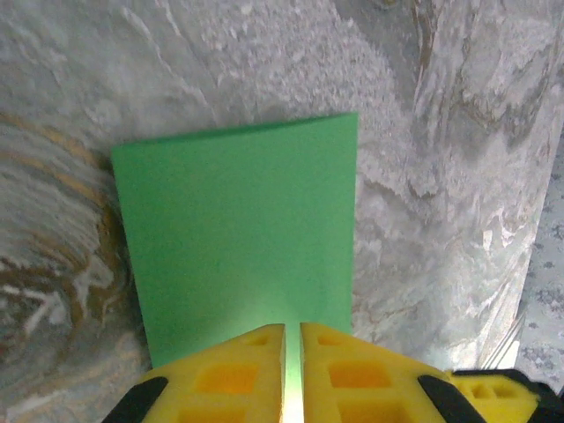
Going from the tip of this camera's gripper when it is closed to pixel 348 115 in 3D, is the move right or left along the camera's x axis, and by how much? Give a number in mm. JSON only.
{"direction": "right", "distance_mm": 23}

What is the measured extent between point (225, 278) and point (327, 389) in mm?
59

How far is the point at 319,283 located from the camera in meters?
0.149

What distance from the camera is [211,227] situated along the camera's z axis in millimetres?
103

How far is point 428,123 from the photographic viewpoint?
0.185 metres

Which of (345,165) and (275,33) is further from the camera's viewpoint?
(345,165)

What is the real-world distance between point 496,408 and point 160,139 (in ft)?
0.637

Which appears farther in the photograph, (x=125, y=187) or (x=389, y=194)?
(x=389, y=194)

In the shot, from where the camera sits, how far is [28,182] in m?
0.070

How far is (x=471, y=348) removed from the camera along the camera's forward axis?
0.370 metres

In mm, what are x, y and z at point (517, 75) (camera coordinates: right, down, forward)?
(182, -107, 269)

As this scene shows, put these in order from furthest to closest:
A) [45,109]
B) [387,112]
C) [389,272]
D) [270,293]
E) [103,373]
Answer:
[389,272] → [387,112] → [270,293] → [103,373] → [45,109]

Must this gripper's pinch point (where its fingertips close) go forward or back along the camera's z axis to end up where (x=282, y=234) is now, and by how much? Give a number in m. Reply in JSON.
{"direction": "forward", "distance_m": 0.032}

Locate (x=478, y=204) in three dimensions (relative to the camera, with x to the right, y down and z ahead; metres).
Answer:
(0.152, -0.006, 0.273)

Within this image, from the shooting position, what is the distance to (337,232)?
5.88 inches

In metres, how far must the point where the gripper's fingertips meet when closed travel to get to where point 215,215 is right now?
0.042

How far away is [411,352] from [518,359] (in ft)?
1.742

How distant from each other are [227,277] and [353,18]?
0.337 ft

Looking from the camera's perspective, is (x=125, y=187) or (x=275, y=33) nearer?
(x=125, y=187)

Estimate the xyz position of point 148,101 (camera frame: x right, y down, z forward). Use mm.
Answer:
(-33, -27, 83)

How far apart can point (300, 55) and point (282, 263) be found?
7.2cm

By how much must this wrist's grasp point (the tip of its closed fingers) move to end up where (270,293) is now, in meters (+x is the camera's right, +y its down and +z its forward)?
(-0.007, -0.005, 0.035)

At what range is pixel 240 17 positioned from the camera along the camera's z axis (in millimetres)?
94

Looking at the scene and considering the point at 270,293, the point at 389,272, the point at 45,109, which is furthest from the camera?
the point at 389,272

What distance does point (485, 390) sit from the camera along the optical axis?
0.177 meters

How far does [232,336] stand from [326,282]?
51 millimetres

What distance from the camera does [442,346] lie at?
11.66 inches
